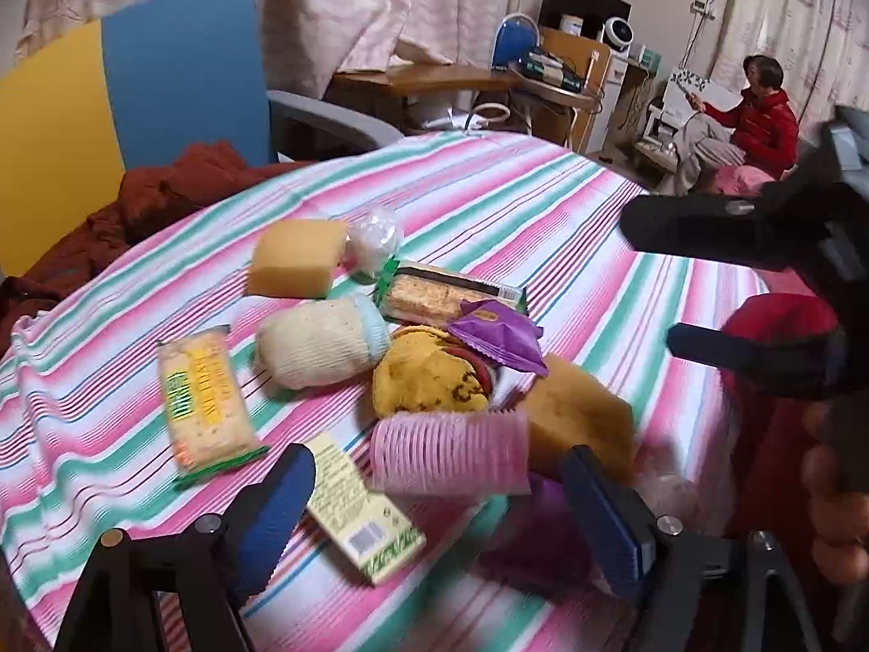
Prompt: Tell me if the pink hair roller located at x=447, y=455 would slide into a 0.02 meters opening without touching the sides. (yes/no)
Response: No.

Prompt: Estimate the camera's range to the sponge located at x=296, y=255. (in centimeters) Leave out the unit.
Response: 24.9

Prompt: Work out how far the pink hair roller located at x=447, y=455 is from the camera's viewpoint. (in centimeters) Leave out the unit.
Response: 14.2

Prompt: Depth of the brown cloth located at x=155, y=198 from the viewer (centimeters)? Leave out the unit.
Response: 32.9

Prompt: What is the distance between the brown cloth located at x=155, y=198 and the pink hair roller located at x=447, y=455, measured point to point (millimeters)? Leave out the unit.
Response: 449

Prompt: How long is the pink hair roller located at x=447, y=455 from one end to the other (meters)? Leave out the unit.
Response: 0.064

